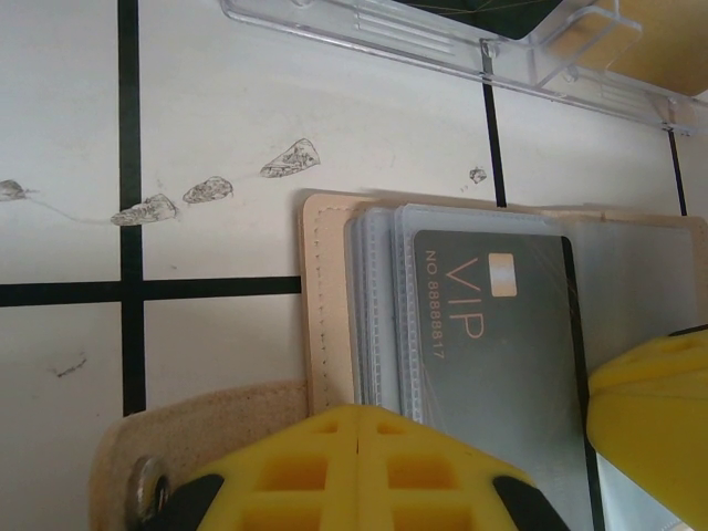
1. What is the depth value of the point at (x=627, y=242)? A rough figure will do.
about 6 in
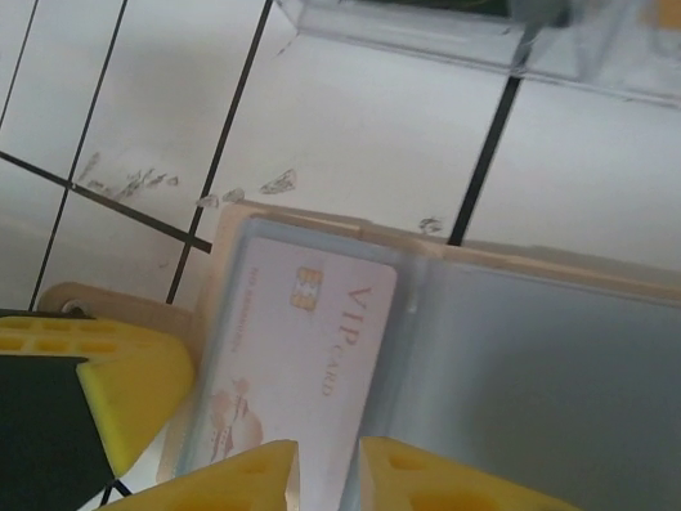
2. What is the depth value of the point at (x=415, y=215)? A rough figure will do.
about 6 in
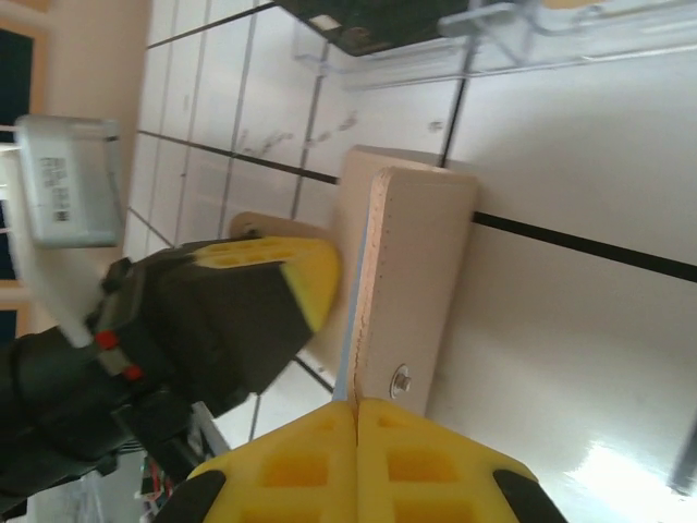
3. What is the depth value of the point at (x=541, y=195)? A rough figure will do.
about 5 in
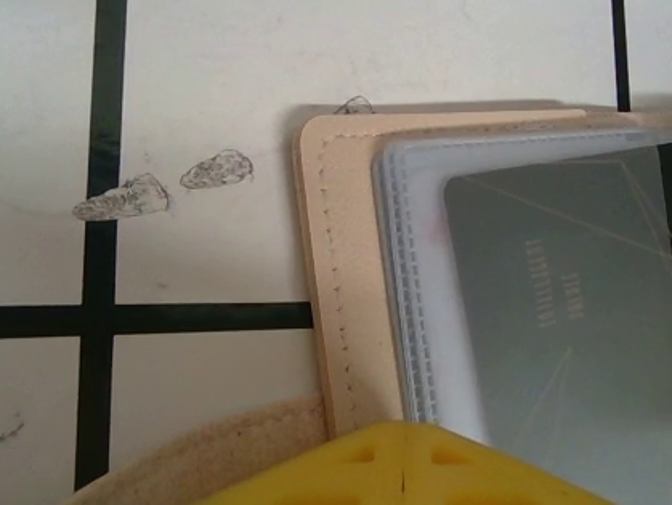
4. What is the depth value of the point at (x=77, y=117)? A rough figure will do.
about 3 in
